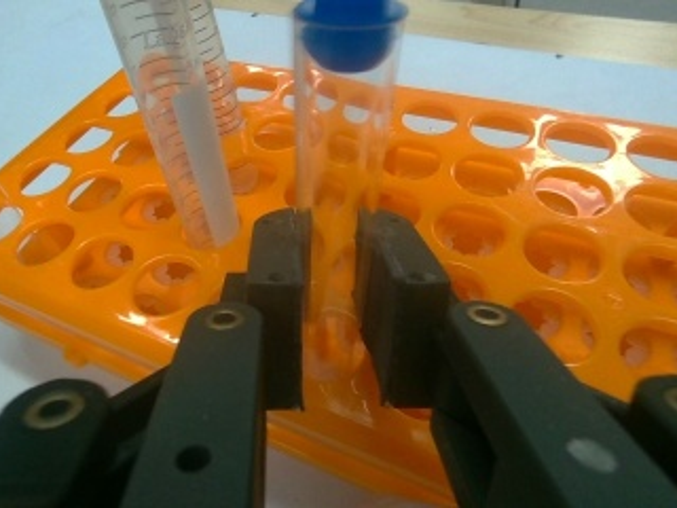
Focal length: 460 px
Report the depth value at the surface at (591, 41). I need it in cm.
31.9
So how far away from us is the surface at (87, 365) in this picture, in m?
0.153
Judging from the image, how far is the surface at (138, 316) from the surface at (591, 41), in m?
0.338
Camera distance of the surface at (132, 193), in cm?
13.9
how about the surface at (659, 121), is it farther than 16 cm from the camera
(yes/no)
yes
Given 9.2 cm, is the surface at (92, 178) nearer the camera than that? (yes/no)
no
